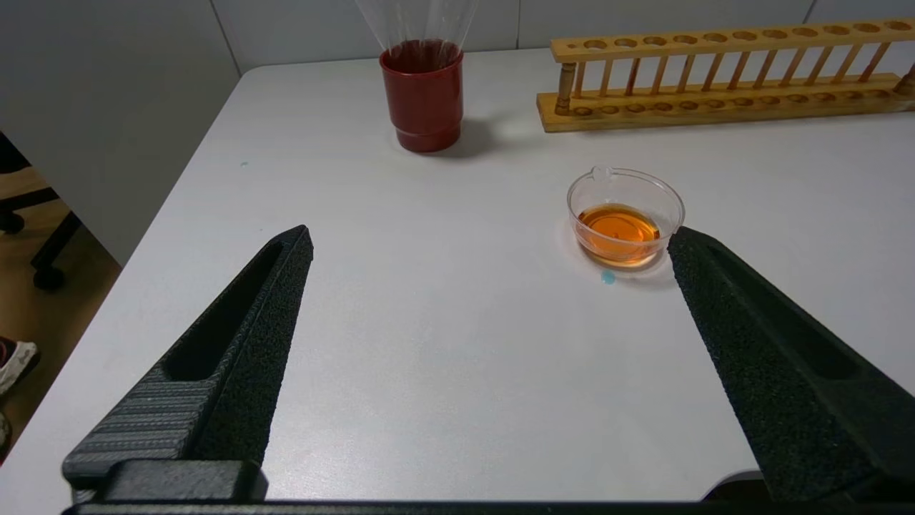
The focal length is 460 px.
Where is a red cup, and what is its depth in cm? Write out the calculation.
Position in the image: (424, 91)
Edges: (420, 152), (421, 41)
Apparent span = √((421 - 420)² + (152 - 41)²) = 111 px
Real span ≈ 11.0 cm
Depth = focal length × real span / apparent span = 460 × 11.0 / 111 = 45.6 cm
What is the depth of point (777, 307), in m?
0.092
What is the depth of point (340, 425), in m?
0.292
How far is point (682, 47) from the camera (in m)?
0.435
